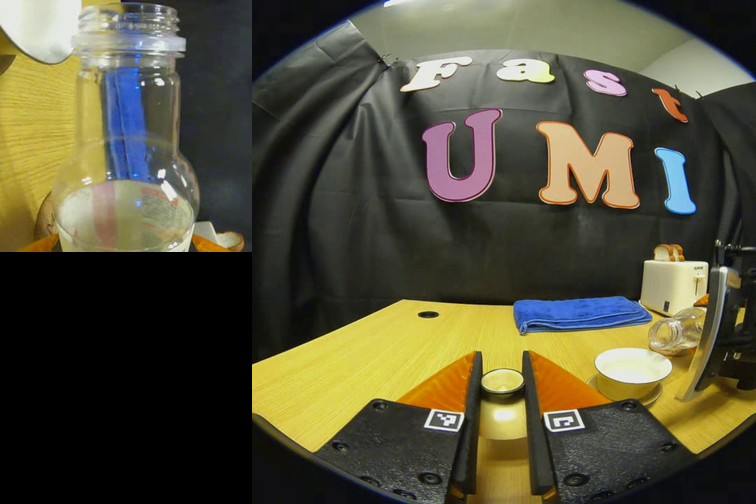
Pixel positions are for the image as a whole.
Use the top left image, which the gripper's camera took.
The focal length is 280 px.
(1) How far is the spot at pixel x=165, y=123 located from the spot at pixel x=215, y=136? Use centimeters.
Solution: It comes to 50 cm.
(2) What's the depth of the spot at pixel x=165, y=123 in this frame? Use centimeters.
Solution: 10 cm from the camera.
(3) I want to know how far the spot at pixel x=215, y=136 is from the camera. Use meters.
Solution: Somewhere near 0.56 m.
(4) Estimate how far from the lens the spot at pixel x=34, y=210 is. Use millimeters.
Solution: About 190 mm from the camera.
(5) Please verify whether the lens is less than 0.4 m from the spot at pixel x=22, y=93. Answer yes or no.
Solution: Yes
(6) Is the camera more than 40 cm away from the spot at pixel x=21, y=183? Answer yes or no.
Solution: No
